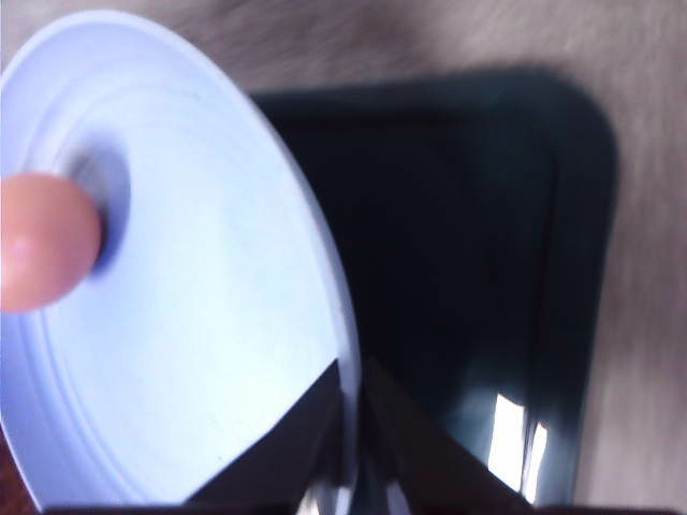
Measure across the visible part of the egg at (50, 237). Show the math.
Real size ≈ 4.8 cm
Edges: (50, 175), (50, 302)
Size in the image = 302 − 175 = 127 px
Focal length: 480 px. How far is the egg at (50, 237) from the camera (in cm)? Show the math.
Depth = focal length × real size / size in the image = 480 × 4.8 / 127 = 18.1 cm
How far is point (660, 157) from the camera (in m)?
0.106
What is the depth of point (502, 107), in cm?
11.6
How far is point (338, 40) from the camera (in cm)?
14.9
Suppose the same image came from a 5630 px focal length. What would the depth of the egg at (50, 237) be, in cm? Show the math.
Depth = focal length × real size / size in the image = 5630 × 4.8 / 127 = 212.8 cm
